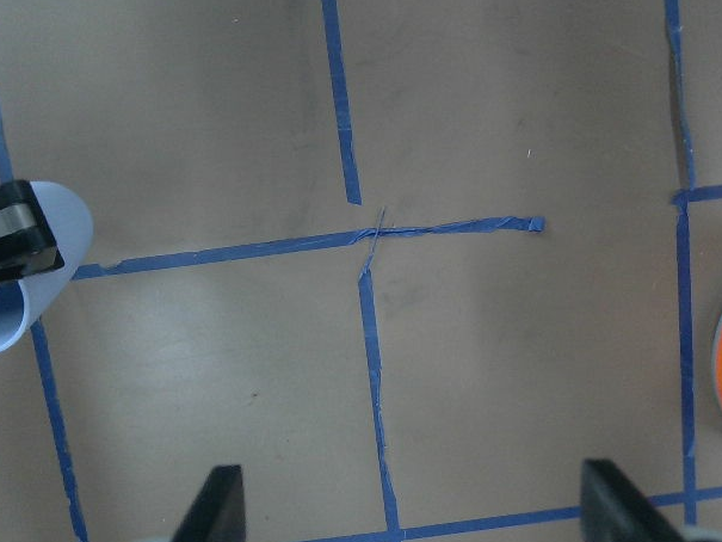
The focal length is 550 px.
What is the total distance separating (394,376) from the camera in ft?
1.36

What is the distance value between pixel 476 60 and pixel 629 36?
0.353 feet

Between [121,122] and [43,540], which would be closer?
[121,122]

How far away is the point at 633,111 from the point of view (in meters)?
0.39

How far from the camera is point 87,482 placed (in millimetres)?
423

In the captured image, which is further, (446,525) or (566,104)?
(446,525)

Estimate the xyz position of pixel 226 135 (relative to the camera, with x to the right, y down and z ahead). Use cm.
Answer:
(-9.4, -9.5, 39.0)

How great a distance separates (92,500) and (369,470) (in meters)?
0.21

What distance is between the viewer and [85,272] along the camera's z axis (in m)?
0.40

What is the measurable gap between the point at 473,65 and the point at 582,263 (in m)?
0.16

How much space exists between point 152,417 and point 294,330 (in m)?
0.13

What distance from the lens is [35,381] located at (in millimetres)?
412

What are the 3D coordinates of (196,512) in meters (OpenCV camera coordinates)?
(-0.036, 0.052, 0.120)

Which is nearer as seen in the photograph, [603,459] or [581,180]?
[581,180]

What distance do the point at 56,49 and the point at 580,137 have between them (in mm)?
369

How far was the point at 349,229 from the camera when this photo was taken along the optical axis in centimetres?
40.0

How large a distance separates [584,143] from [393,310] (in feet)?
0.59

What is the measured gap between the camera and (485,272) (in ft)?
1.33

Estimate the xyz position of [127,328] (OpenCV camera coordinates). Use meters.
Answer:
(-0.172, 0.043, 0.408)

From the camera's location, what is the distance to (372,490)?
0.43 meters

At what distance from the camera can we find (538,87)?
38.7 cm
